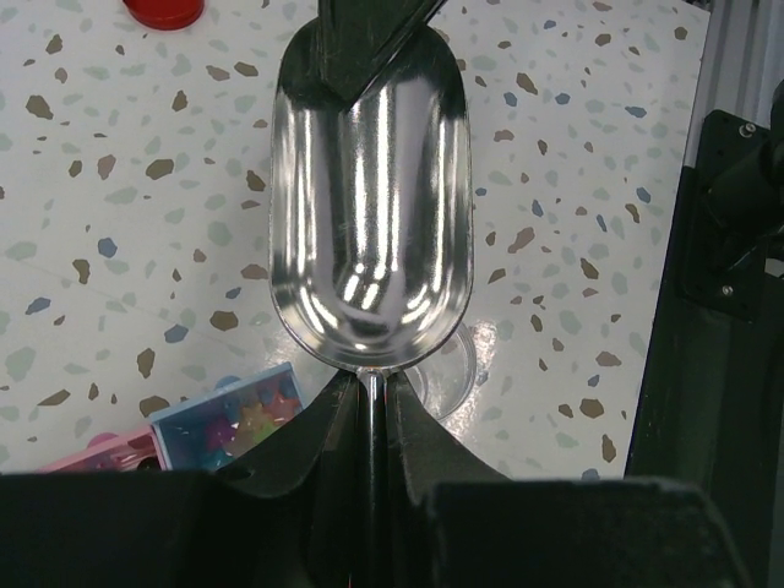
Tell me the width of the shiny metal scoop at column 371, row 239 in the real world. Report lengths in cm. Roughly is fine.
6cm
Determine the length of the shiny metal scoop at column 371, row 239. Report lengths in cm. Roughly is fine.
9cm
Using depth, how far is the shiny metal scoop at column 371, row 239 from the pink box at column 124, row 447? Report lengths in cm. Roughly is fine.
19cm
Determine whether the pink box at column 124, row 447 or the shiny metal scoop at column 371, row 239 is closer to the camera.
the shiny metal scoop
